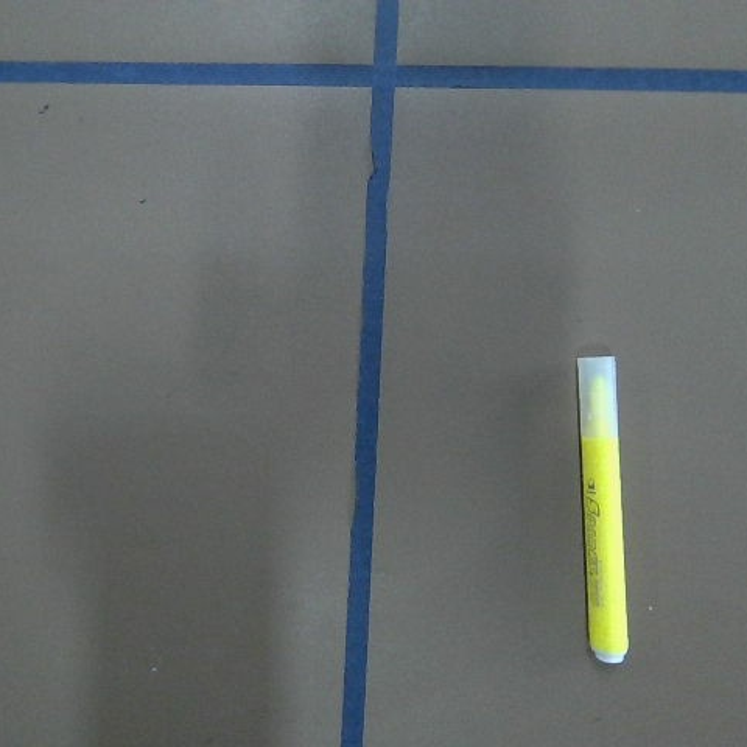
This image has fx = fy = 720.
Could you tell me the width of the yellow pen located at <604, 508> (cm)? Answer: roughly 1.5 cm
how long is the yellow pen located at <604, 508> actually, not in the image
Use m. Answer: roughly 0.135 m
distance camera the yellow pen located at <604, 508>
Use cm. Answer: roughly 31.6 cm
